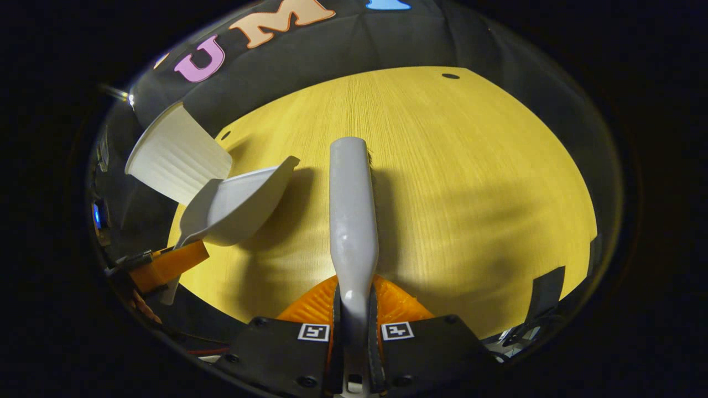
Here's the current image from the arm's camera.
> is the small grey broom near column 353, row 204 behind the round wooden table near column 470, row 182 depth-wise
no
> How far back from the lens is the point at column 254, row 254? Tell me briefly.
0.205 meters from the camera.
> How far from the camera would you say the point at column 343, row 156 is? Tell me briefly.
0.132 meters from the camera.
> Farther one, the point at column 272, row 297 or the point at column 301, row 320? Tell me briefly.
The more distant is the point at column 272, row 297.
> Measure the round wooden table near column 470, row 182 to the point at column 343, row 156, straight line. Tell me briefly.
Looks like 0.139 meters.
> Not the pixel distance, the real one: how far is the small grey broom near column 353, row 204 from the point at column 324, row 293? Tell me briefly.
Roughly 0.070 meters.
